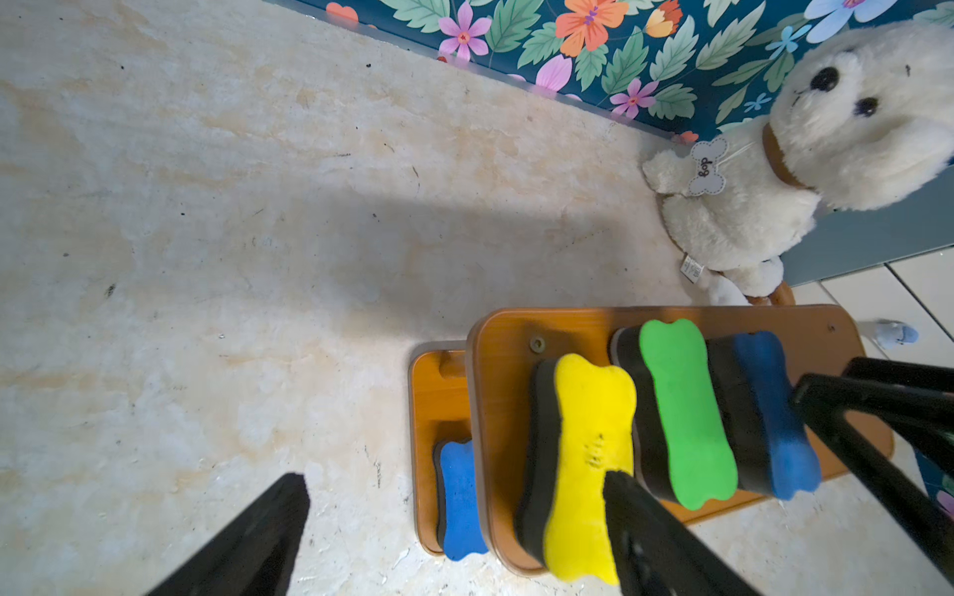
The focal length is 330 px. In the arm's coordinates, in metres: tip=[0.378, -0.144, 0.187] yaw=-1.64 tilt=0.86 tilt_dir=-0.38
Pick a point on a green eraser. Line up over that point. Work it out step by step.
Green eraser: pixel (703, 473)
Spot straight below the gripper: (383, 450)
Error right in the picture ≈ 0.109 m
Error up in the picture ≈ -0.001 m
Picture right, in the arm's axes = (cos(yaw), sin(yaw)) = (cos(-1.64), sin(-1.64)) = (-0.069, -0.998)
Picture up, in the arm's axes = (-sin(yaw), cos(yaw)) = (0.998, -0.069)
Move = error right × picture right + error up × picture up = 0.109 × (-0.069, -0.998) + (-0.001) × (0.998, -0.069) = (-0.009, -0.109) m
Goal = tip + move = (0.378, -0.144) + (-0.009, -0.109) = (0.369, -0.253) m
Length of the move = √((-0.009)² + (-0.109)²) = 0.109 m
Lined up to begin with (within 0.02 m)? 0.109 ≥ 0.02, so no
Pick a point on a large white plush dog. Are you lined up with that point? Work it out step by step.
Large white plush dog: pixel (852, 139)
Spot straight below the gripper: (383, 450)
Error right in the picture ≈ 0.334 m
Error up in the picture ≈ 0.221 m
Picture right, in the arm's axes = (cos(yaw), sin(yaw)) = (cos(-1.64), sin(-1.64)) = (-0.069, -0.998)
Picture up, in the arm's axes = (-sin(yaw), cos(yaw)) = (0.998, -0.069)
Move = error right × picture right + error up × picture up = 0.334 × (-0.069, -0.998) + 0.221 × (0.998, -0.069) = (0.198, -0.349) m
Goal = tip + move = (0.378, -0.144) + (0.198, -0.349) = (0.576, -0.493) m
Length of the move = √(0.198² + (-0.349)²) = 0.401 m
Lined up (within 0.02 m)? 0.401 ≥ 0.02, so no
